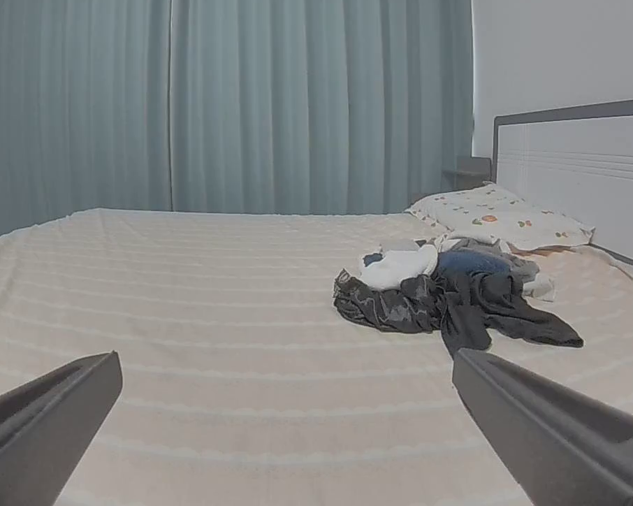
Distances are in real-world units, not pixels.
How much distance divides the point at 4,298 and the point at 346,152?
5.449ft

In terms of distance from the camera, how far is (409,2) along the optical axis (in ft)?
5.472

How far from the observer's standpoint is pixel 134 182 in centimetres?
192.2

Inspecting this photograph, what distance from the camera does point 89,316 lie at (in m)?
0.623

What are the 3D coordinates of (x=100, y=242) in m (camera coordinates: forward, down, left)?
(1.093, -0.012, 0.715)

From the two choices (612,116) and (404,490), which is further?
(612,116)

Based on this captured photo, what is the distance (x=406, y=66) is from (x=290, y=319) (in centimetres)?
165.9

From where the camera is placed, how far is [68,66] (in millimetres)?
1694

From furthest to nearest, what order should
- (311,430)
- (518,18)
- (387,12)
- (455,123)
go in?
(455,123)
(387,12)
(518,18)
(311,430)

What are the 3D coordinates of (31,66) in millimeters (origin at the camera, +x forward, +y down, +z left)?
(1676, -1111, 1810)

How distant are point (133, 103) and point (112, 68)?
260 millimetres

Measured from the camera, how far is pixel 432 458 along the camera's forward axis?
1.231 ft

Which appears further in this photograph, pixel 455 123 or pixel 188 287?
pixel 455 123

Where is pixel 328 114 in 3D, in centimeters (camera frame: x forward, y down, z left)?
(184.1, -73.1, -7.3)

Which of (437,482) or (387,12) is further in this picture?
(387,12)

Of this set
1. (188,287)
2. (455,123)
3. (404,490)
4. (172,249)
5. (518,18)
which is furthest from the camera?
(455,123)

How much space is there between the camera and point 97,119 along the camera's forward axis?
1808 mm

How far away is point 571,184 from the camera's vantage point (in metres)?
1.073

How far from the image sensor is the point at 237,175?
192.8 cm

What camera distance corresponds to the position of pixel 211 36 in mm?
1691

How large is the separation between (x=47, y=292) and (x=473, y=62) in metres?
2.157

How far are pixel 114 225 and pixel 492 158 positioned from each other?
172.5 cm

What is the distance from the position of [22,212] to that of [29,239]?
1342 mm
